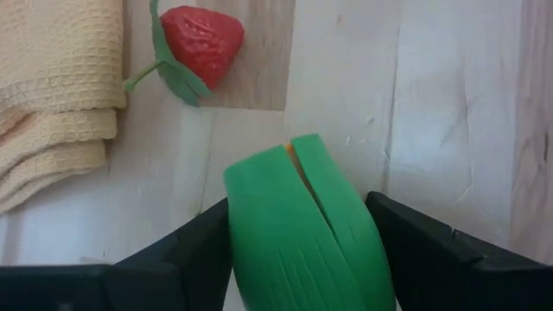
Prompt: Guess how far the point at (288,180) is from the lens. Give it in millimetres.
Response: 82 millimetres.

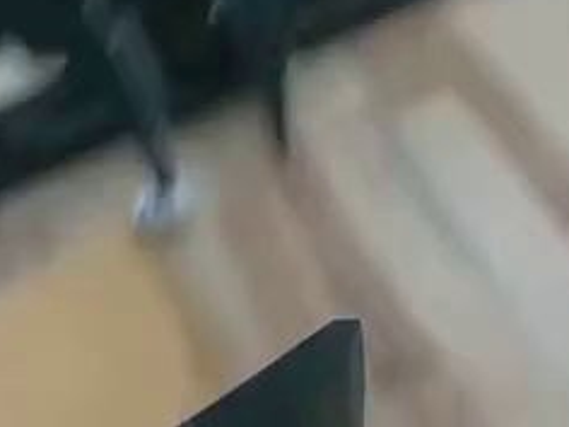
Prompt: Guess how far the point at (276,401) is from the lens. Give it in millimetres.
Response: 81 millimetres.

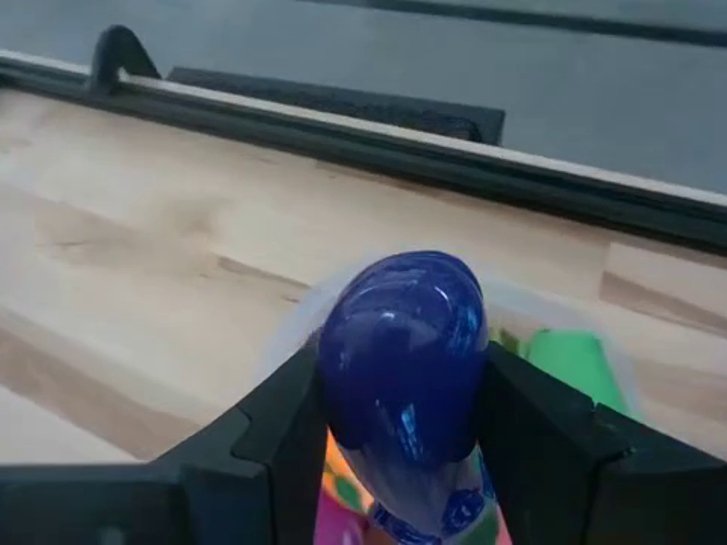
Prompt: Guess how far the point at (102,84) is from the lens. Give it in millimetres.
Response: 404 millimetres.

